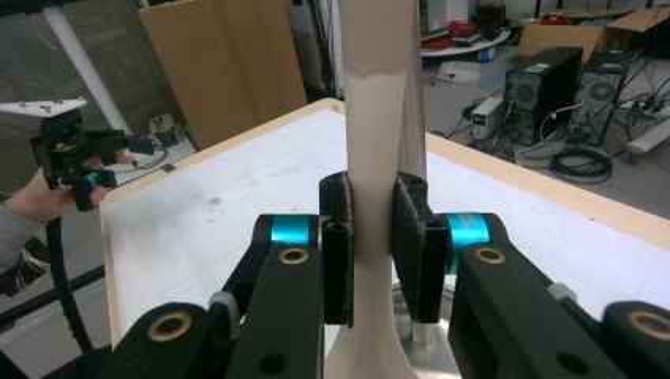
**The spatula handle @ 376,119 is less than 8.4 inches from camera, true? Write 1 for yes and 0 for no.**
1

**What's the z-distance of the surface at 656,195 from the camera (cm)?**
Around 124.4 centimeters.

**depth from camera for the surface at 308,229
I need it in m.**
The camera is 0.081 meters from the surface at 308,229.

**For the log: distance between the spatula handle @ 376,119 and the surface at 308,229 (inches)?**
Roughly 1.3 inches in a straight line.

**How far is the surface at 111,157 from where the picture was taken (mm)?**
Estimated at 512 millimeters.

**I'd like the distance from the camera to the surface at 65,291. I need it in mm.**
About 591 millimeters from the camera.

